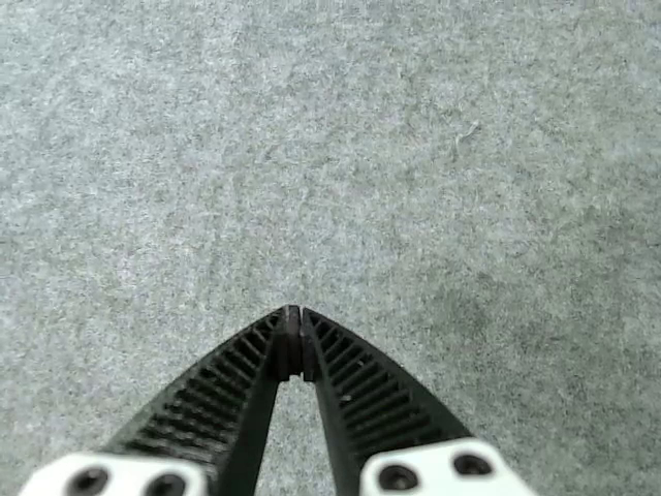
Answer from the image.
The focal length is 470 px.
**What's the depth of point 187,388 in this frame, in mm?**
approximately 95 millimetres

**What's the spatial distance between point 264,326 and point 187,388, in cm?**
approximately 3.2 centimetres

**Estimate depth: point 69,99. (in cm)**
approximately 27.7 centimetres

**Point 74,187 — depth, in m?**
approximately 0.258 metres

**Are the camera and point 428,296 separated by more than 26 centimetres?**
no

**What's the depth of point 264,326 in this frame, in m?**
approximately 0.124 metres

